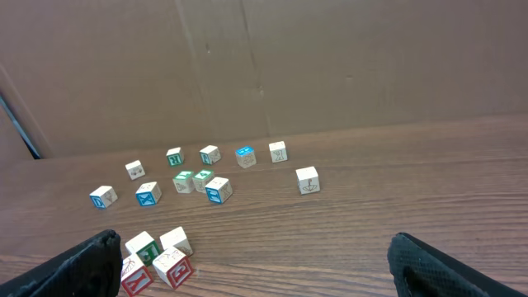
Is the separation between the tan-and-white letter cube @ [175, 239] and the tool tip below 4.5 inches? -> no
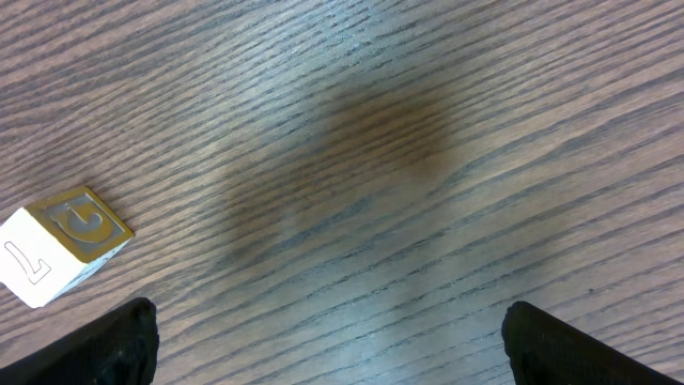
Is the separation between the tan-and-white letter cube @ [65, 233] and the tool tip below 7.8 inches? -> yes
